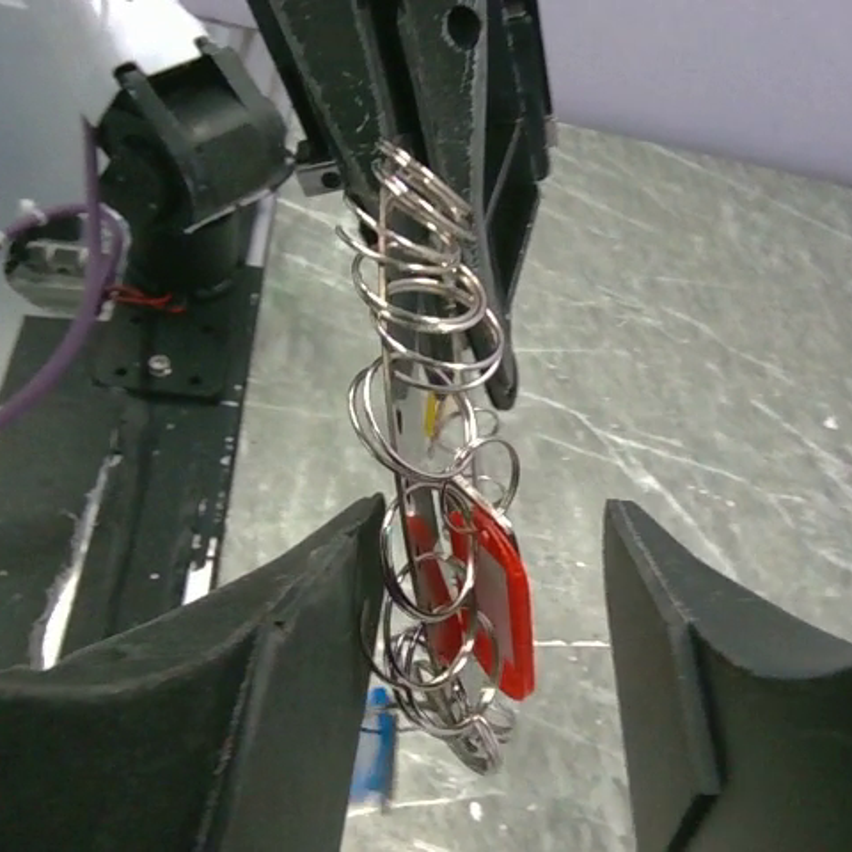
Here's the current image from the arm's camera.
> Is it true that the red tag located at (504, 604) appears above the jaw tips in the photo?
No.
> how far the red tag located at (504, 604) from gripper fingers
20 millimetres.
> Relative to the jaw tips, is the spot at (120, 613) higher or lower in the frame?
Lower.
